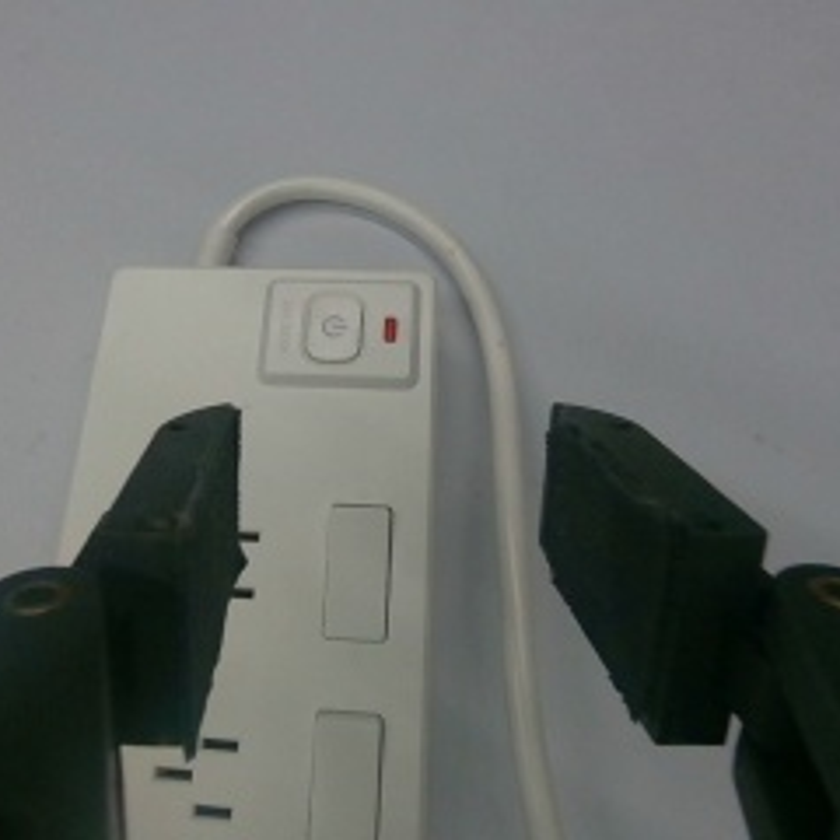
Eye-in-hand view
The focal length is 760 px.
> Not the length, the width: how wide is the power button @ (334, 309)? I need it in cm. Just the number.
1.4
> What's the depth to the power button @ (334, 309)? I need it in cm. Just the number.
18.6
